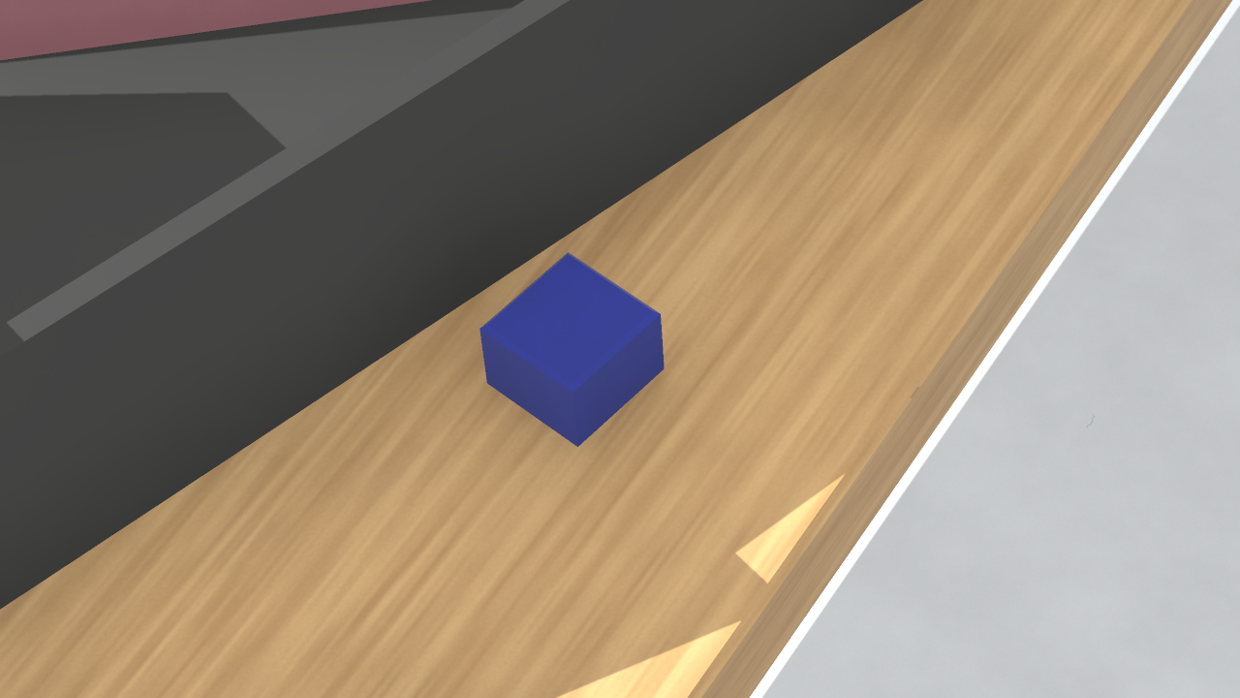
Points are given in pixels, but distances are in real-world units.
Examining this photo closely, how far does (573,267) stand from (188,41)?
0.458 feet

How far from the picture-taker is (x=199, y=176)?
0.794m

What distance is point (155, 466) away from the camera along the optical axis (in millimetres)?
726

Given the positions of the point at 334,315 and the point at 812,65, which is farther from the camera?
the point at 812,65

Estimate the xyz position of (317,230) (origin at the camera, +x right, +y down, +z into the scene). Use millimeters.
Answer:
(-67, -26, 713)

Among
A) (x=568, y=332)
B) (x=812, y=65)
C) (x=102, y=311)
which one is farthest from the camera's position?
(x=812, y=65)

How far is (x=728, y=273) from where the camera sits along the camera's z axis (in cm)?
76.9

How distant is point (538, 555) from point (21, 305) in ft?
0.474

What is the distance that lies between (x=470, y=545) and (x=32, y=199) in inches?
5.98

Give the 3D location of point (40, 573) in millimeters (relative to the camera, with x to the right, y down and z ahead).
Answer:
(-129, 50, 722)

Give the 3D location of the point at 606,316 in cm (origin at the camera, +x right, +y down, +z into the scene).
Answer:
(-0.3, -0.7, 73.4)

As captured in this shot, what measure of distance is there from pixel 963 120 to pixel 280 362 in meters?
0.182

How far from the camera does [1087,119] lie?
79.4 centimetres

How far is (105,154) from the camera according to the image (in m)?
0.800

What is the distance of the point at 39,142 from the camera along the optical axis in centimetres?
80.4

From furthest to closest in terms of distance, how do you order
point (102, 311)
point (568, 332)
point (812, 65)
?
point (812, 65), point (568, 332), point (102, 311)

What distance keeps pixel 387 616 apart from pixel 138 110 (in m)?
0.167

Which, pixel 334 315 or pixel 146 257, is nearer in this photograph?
pixel 146 257

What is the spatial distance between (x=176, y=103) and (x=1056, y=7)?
0.222 m

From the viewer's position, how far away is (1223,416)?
1.495m

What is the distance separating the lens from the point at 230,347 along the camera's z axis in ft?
2.355

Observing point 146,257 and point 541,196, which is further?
point 541,196

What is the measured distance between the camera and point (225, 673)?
2.318 ft
